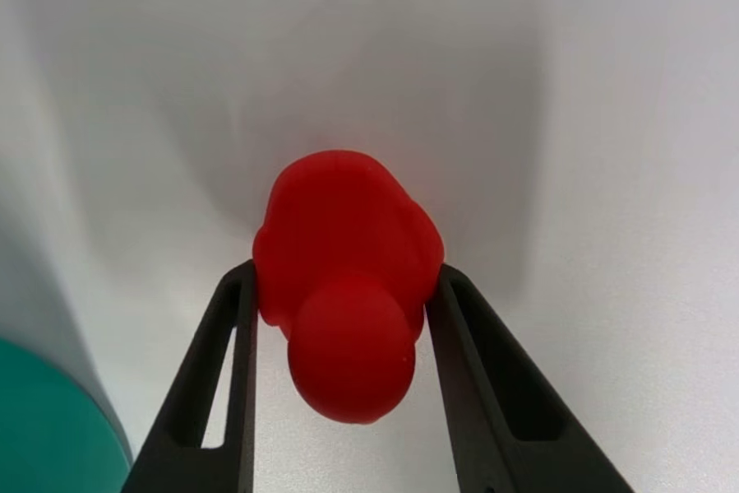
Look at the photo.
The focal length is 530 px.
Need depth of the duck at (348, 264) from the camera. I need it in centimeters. ~10.1 centimeters.
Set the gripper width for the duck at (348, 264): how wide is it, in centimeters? ~3.5 centimeters.
